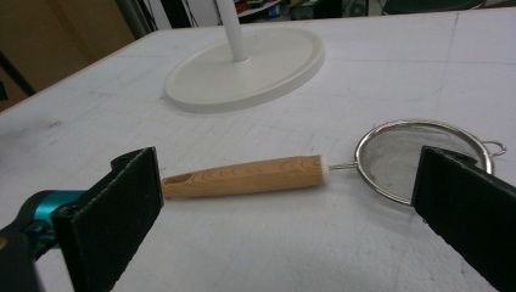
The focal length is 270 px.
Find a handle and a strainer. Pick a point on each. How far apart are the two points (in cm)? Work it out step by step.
Handle: pixel (299, 172), depth ~ 16.0 cm
Strainer: pixel (387, 151), depth ~ 17.8 cm
Difference across the image ~ 6.3 cm
Depth difference = 17.8 - 16.0 = 1.8 cm
Distance = sqrt(difference across the image**2 + depth difference**2) = sqrt(6.3**2 + 1.8**2) = 6.6 cm
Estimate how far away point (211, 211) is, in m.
0.18
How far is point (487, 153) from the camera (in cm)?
15.3
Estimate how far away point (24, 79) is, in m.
1.55
